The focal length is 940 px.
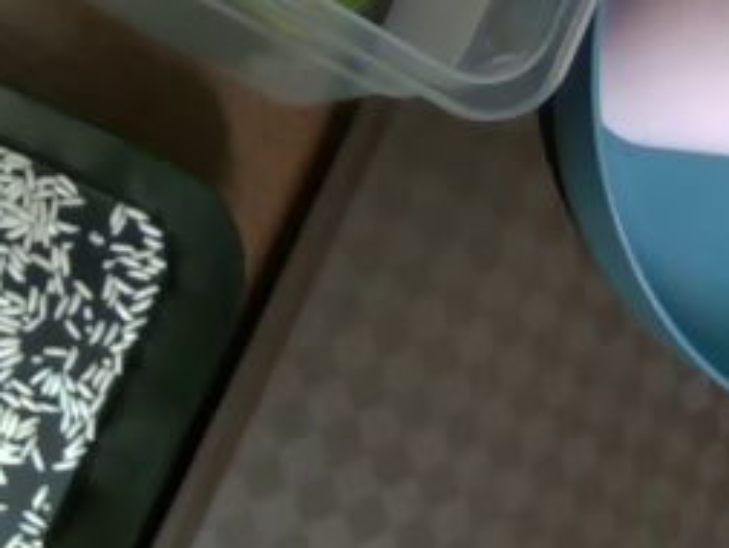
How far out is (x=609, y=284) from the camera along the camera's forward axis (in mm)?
313

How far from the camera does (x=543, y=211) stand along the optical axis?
0.988 feet

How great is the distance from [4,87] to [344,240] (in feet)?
0.336

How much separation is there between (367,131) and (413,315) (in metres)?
0.057

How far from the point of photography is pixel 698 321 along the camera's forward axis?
31.5 centimetres

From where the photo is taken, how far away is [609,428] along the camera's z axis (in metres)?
0.316

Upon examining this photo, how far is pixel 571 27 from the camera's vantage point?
18.7 centimetres

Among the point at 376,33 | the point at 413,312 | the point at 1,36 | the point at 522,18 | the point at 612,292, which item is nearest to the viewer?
the point at 376,33

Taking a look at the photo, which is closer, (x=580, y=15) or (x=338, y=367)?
(x=580, y=15)

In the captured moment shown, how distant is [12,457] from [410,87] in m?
0.142

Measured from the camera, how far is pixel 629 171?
0.309m

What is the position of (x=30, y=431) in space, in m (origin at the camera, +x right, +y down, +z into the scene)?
(-0.087, 0.041, 0.241)

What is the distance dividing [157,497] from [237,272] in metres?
0.065

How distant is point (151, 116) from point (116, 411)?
8.0cm

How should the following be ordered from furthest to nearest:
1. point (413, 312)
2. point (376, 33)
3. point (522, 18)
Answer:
point (413, 312) > point (522, 18) > point (376, 33)

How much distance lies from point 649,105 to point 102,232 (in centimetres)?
16.2

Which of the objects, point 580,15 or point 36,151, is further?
point 36,151

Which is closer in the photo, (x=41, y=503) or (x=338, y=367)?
(x=41, y=503)

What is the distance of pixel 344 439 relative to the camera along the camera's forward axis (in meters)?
0.277

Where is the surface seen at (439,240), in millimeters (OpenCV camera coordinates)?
(22, -10, 286)

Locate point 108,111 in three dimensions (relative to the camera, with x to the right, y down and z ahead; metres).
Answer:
(-0.069, -0.044, 0.247)

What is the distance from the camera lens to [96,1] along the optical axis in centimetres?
24.3

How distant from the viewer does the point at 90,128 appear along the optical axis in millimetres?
242
